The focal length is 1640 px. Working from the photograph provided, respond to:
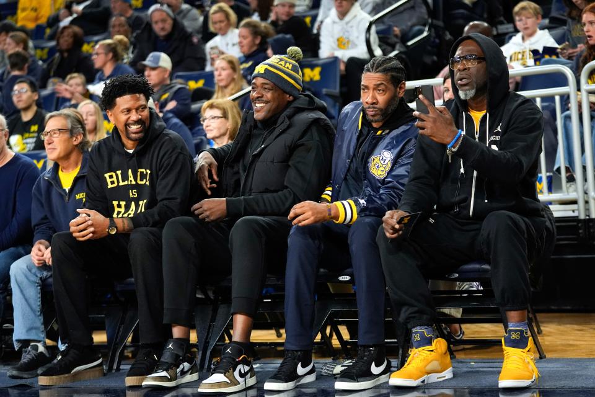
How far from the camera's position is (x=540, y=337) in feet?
29.5

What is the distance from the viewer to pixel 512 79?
1139 cm

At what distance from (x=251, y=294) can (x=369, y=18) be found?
843cm

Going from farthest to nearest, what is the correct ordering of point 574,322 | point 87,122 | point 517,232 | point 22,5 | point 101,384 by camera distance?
1. point 22,5
2. point 87,122
3. point 574,322
4. point 101,384
5. point 517,232

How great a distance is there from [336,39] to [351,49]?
380mm

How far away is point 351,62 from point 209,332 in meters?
6.55

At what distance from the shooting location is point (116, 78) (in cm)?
836

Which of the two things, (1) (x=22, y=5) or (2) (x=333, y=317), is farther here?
(1) (x=22, y=5)

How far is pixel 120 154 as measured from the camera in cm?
826

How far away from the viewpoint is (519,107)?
680cm

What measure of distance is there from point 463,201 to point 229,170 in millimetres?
1798

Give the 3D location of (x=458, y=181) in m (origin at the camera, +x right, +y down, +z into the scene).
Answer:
(0.68, -0.07, 6.92)

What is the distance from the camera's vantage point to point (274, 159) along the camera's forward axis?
781 cm

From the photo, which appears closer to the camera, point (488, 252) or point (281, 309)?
point (488, 252)

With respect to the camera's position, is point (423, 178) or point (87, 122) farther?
point (87, 122)

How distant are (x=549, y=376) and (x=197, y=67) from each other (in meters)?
10.9

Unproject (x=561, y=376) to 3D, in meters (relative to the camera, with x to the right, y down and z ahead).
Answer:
(1.03, 0.70, 6.45)

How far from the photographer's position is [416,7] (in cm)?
1541

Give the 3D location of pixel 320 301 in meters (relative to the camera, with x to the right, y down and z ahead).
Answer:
(0.10, 0.47, 7.55)

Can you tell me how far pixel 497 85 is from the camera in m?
6.88

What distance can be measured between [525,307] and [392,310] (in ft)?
3.38

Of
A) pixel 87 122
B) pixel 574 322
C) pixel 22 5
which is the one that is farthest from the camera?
pixel 22 5

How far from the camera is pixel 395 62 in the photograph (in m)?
7.48
